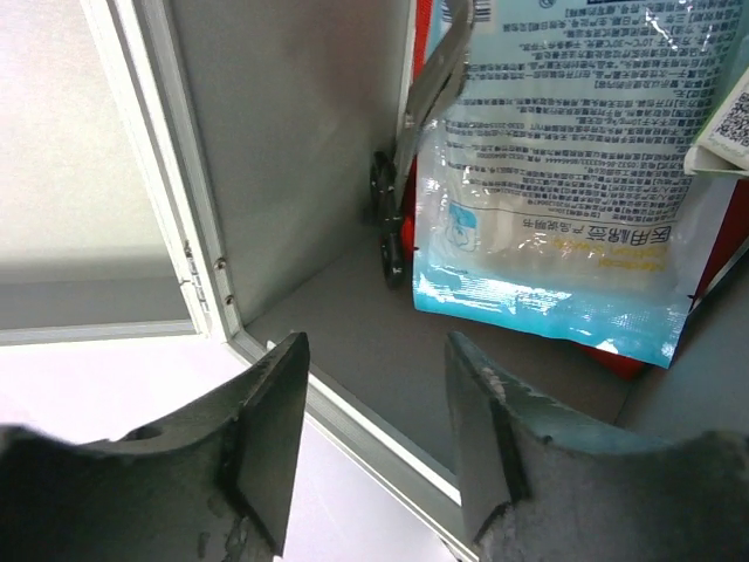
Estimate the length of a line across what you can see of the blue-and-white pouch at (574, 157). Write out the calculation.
True size ≈ 7.1 cm
Endpoints: (425, 129), (691, 180)
Size in the image = √((691 − 425)² + (180 − 129)²) = 271 px
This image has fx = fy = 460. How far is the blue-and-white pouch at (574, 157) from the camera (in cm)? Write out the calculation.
Depth = focal length × true size ÷ size in the image = 460 × 7.1 ÷ 271 = 12.1 cm
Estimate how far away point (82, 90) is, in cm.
15.6
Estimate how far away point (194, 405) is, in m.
0.088
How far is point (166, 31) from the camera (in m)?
0.115
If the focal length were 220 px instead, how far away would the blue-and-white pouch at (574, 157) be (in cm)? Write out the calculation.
Depth = focal length × true size ÷ size in the image = 220 × 7.1 ÷ 271 = 5.8 cm
